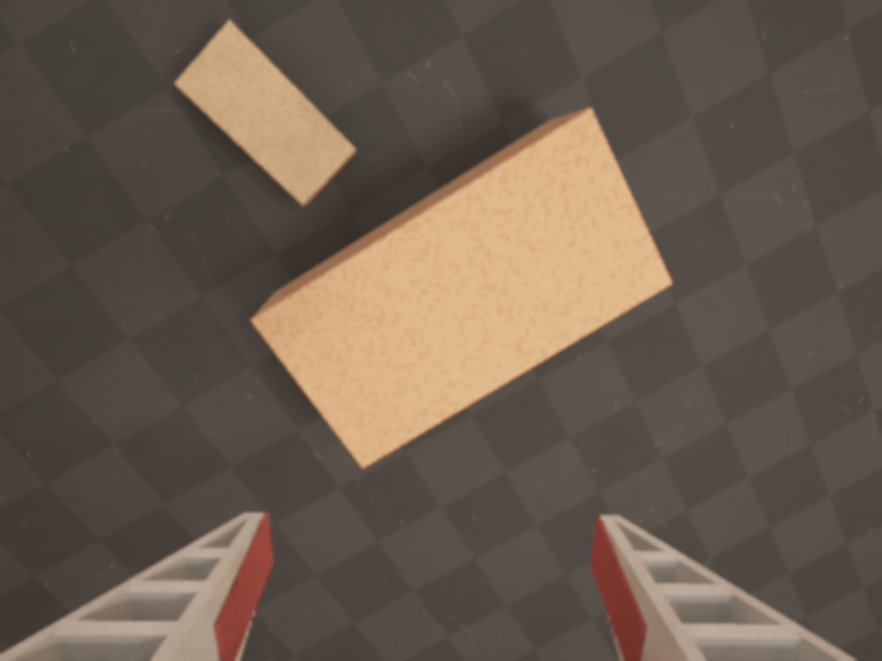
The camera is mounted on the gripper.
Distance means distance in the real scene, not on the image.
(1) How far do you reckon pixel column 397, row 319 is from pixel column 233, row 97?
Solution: Approx. 127 mm
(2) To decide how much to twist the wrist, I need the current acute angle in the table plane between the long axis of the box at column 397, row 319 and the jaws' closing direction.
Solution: Approx. 32°
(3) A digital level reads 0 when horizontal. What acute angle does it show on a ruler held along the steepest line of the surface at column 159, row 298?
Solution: Approx. 0°
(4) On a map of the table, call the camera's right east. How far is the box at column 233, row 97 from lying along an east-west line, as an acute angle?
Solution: Approx. 46°
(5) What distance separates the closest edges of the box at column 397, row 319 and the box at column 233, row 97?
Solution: Approx. 30 mm
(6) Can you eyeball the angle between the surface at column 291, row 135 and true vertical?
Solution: Approx. 90°
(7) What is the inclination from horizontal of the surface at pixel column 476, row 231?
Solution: Approx. 0°
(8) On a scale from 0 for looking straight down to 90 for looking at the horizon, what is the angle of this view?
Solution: Approx. 17°
